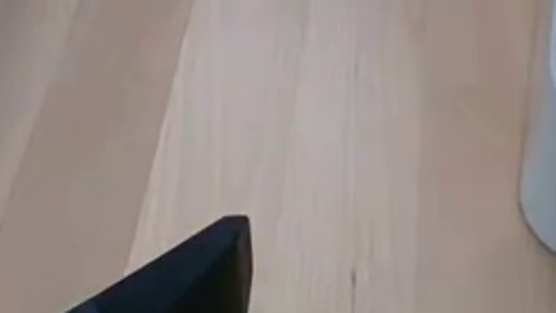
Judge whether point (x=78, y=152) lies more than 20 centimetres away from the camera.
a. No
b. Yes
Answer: b. Yes
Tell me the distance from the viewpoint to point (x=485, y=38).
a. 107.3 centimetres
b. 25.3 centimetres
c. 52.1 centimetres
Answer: b. 25.3 centimetres
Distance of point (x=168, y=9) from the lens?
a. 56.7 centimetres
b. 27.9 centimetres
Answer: b. 27.9 centimetres
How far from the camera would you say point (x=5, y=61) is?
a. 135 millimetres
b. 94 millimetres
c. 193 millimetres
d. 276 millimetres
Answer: d. 276 millimetres
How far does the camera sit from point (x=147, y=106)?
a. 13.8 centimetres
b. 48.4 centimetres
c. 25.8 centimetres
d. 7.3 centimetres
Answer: c. 25.8 centimetres
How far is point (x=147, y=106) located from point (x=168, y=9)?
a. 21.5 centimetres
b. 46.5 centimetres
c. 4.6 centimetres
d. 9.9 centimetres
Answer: c. 4.6 centimetres
